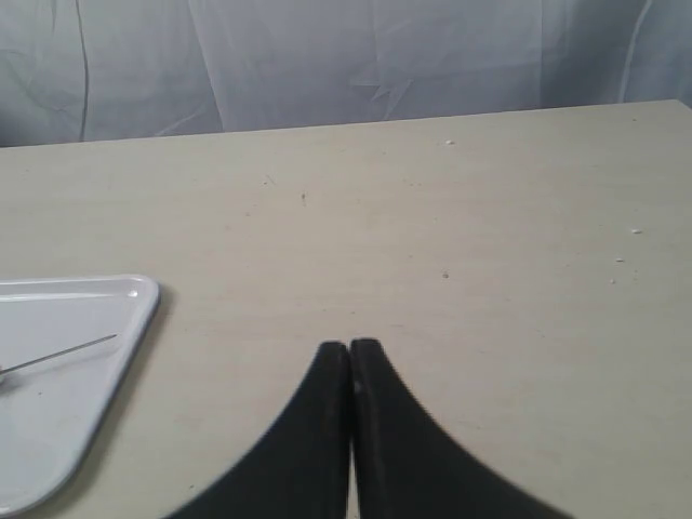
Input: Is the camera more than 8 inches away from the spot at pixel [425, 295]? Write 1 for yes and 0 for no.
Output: 1
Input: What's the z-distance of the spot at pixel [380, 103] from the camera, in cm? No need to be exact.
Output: 79 centimetres
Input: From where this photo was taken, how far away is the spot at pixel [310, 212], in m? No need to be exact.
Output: 0.51 metres
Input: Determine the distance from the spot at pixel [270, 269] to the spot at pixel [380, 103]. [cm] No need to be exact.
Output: 43 centimetres
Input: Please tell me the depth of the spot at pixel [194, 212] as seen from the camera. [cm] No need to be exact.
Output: 53 centimetres
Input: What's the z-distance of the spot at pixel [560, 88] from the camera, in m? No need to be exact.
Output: 0.76 metres
